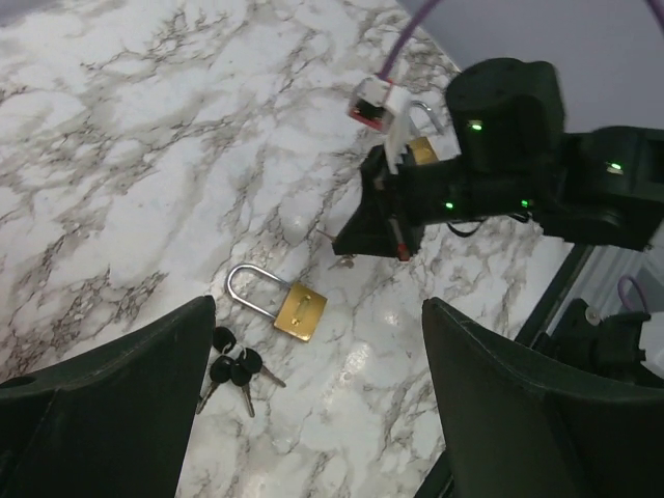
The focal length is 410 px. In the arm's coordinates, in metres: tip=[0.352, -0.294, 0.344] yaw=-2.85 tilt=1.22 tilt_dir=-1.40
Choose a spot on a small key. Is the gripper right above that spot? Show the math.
Small key: at (224, 341)
Going straight down, the gripper lands at: (234, 360)
Error right in the picture ≈ -0.011 m
Error up in the picture ≈ 0.019 m
Picture right, in the arm's axes = (cos(yaw), sin(yaw)) = (cos(-2.85), sin(-2.85)) = (-0.958, -0.287)
Picture up, in the arm's axes = (-sin(yaw), cos(yaw)) = (0.287, -0.958)
Move = error right * picture right + error up * picture up = -0.011 * (-0.958, -0.287) + 0.019 * (0.287, -0.958) = (0.016, -0.015) m
Goal = tip + move = (0.352, -0.294) + (0.016, -0.015) = (0.368, -0.309) m
Distance to move = sqrt(0.016^2 + (-0.015)^2) = 0.022 m
Lined up (within 0.02 m)? 0.022 >= 0.02, so no
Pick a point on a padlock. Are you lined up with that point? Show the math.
Padlock: at (298, 316)
Going straight down, the gripper lands at: (234, 360)
Error right in the picture ≈ 0.067 m
Error up in the picture ≈ 0.050 m
Picture right, in the arm's axes = (cos(yaw), sin(yaw)) = (cos(-2.85), sin(-2.85)) = (-0.958, -0.287)
Picture up, in the arm's axes = (-sin(yaw), cos(yaw)) = (0.287, -0.958)
Move = error right * picture right + error up * picture up = 0.067 * (-0.958, -0.287) + 0.050 * (0.287, -0.958) = (-0.050, -0.067) m
Goal = tip + move = (0.352, -0.294) + (-0.050, -0.067) = (0.302, -0.361) m
Distance to move = sqrt((-0.050)^2 + (-0.067)^2) = 0.084 m
Lined up (within 0.02 m)? 0.084 >= 0.02, so no
